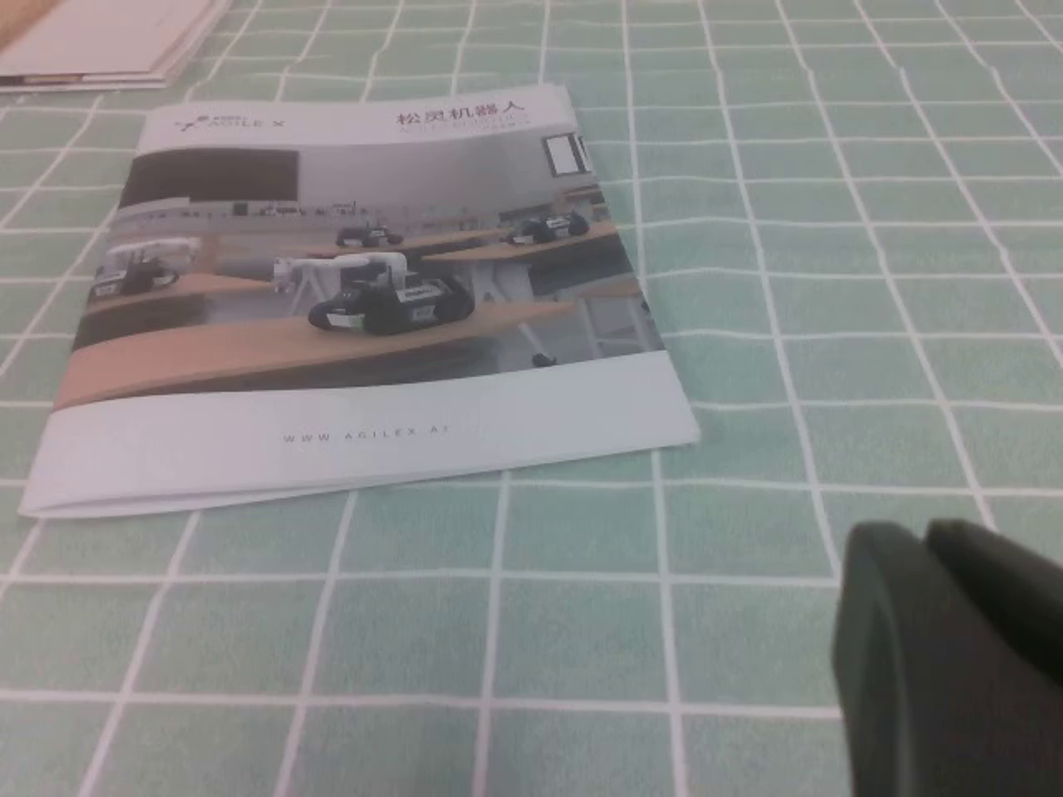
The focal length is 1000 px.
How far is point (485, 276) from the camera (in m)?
0.400
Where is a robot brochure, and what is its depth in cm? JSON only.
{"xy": [344, 298], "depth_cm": 39.2}
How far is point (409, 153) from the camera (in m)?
0.484
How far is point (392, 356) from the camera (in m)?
0.363
